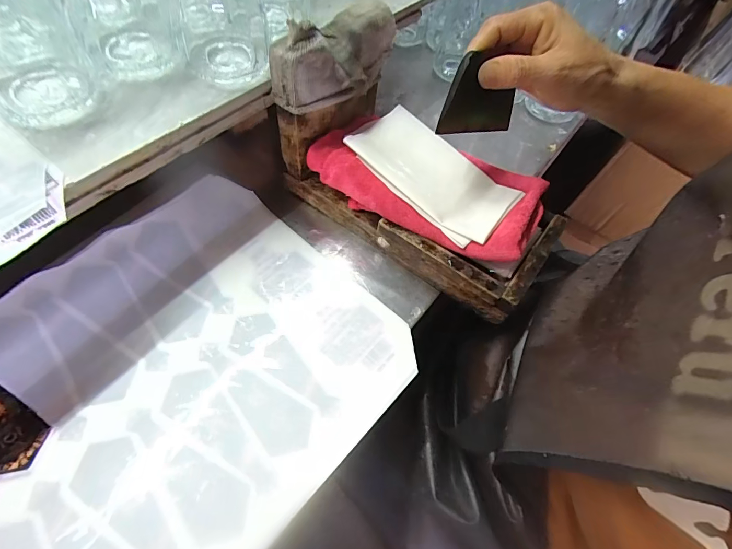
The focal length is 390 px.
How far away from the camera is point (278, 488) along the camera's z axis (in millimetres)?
260

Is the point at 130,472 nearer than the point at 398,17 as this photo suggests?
Yes

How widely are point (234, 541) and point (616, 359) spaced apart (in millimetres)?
250

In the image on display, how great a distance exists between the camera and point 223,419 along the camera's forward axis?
28.0cm

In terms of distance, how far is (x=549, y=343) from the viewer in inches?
10.79

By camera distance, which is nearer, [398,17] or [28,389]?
[28,389]

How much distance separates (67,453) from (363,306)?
22.7 cm

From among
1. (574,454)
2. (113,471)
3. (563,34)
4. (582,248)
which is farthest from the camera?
(582,248)

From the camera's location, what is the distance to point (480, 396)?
0.374 meters

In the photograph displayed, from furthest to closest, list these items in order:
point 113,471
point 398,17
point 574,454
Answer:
point 398,17, point 113,471, point 574,454

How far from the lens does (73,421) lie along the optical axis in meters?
0.270

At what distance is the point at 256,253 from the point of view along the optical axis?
1.166 ft

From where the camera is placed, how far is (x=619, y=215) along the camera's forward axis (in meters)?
0.765

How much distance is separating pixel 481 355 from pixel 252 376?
22.4cm

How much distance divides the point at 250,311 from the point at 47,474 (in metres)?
0.163

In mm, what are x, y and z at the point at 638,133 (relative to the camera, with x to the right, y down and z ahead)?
(232, -120, 333)

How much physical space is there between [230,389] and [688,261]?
0.307m

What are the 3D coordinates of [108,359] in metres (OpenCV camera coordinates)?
(-0.195, 0.064, 0.297)

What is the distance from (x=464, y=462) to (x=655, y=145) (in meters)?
0.322

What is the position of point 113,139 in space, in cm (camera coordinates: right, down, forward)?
(-16.9, -9.1, 25.8)

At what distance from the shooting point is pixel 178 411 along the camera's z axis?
0.917ft

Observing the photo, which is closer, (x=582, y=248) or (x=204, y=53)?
(x=204, y=53)

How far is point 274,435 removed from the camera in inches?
10.94
